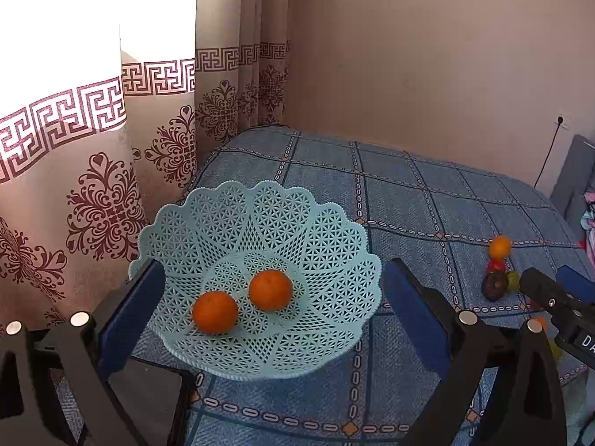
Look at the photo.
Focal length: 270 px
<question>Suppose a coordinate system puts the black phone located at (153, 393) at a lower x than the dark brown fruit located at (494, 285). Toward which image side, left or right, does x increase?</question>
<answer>Right</answer>
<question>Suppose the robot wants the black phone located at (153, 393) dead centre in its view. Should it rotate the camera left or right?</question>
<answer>Left</answer>
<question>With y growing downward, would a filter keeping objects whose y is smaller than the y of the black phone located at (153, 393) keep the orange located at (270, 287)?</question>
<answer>Yes</answer>
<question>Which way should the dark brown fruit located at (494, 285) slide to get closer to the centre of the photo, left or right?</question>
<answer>Left</answer>
